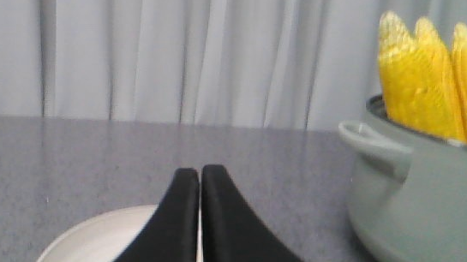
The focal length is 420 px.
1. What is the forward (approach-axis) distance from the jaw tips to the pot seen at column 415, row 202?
17.1 centimetres
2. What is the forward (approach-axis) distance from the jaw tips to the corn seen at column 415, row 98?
22.9 centimetres
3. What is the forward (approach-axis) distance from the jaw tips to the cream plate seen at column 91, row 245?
18.2 centimetres
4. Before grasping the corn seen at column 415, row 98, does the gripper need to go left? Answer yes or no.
No
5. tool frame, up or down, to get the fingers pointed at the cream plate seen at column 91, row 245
Down
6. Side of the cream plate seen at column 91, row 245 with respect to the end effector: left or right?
Left
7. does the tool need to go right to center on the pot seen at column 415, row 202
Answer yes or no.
Yes
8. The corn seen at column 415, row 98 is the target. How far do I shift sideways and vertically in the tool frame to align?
18.6 centimetres right, 6.8 centimetres down
